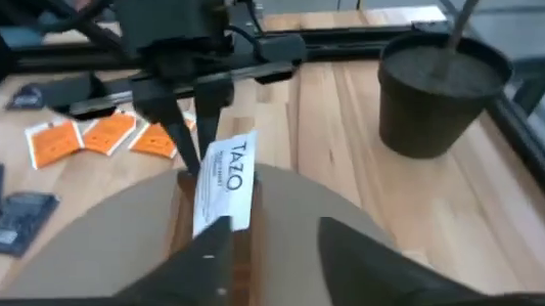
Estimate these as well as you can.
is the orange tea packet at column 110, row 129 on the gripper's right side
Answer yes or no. No.
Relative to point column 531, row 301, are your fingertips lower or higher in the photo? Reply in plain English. In the photo, the fingertips appear higher than point column 531, row 301.
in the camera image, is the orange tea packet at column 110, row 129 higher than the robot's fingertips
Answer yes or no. Yes.
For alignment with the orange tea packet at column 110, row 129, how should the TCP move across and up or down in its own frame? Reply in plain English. It's 19.4 cm to the left and 4.4 cm down in the gripper's frame.
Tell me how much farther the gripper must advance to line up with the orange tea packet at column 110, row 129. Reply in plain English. 34.0 cm ahead.
